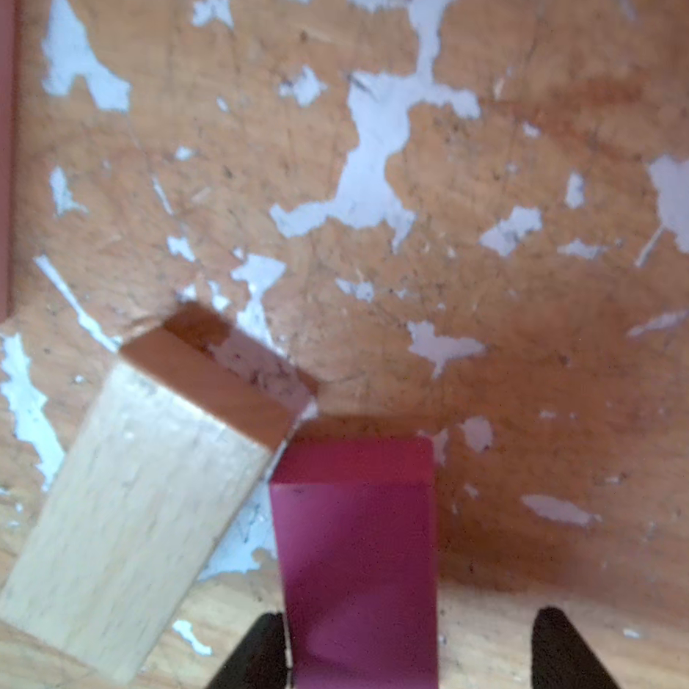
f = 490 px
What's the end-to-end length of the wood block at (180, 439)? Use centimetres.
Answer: 6.2
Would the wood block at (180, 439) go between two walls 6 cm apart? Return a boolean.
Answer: True
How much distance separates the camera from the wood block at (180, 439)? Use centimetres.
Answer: 8.2
